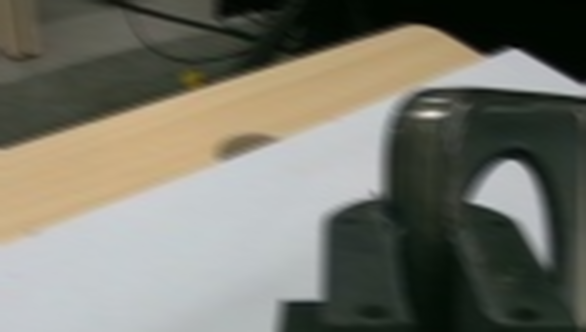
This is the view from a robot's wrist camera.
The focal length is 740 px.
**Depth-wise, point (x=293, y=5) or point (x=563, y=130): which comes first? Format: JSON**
{"answer": "point (x=563, y=130)"}

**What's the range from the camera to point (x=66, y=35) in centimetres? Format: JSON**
{"answer_cm": 184}

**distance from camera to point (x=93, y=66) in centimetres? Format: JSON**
{"answer_cm": 175}

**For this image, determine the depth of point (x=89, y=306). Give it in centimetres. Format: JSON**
{"answer_cm": 34}

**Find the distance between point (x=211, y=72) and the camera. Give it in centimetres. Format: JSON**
{"answer_cm": 177}

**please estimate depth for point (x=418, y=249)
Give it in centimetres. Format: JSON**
{"answer_cm": 11}

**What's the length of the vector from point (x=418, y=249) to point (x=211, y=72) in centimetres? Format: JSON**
{"answer_cm": 169}

